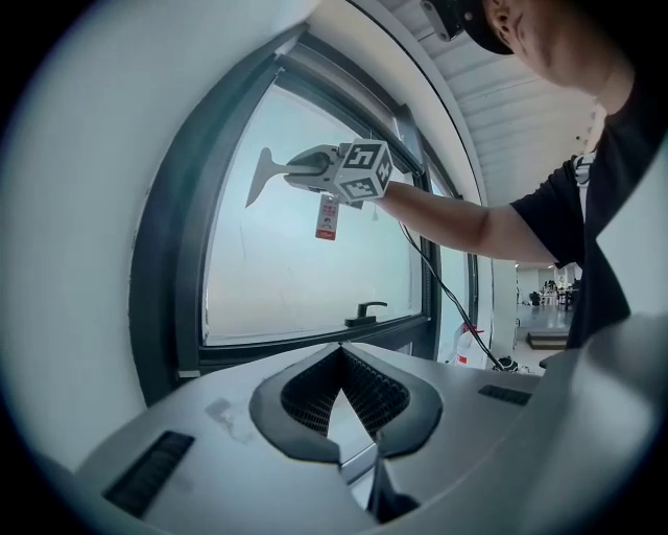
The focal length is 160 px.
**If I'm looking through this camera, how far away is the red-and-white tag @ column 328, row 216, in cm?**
29.8 centimeters.

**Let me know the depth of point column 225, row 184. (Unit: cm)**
26.7 centimeters.

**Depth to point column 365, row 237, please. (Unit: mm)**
527 millimeters.

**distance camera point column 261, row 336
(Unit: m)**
0.285 meters.

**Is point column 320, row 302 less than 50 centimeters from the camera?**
Yes.

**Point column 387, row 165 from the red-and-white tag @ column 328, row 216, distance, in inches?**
5.5 inches.

